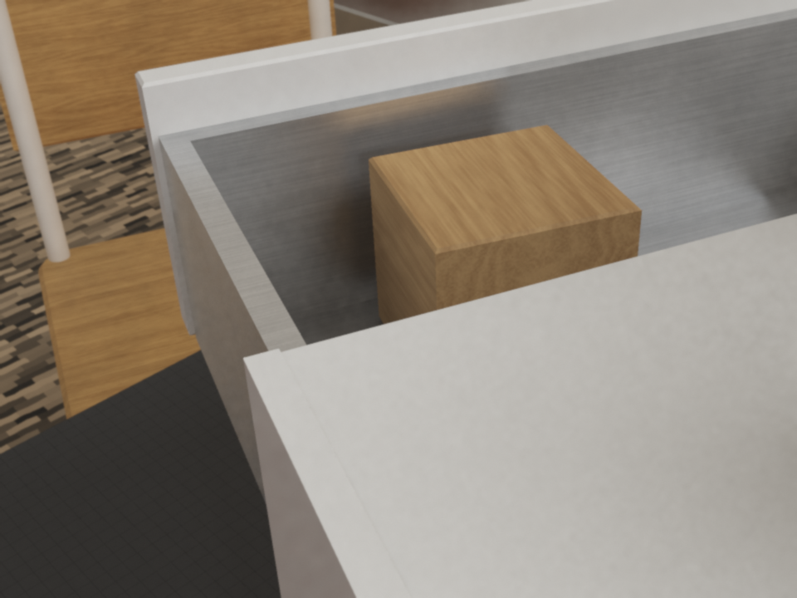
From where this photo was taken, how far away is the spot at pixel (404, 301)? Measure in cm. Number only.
31.9
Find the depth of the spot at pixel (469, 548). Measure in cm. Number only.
14.1
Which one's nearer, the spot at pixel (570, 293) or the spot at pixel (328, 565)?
spot at pixel (328, 565)
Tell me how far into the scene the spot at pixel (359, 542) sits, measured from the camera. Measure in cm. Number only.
14.2
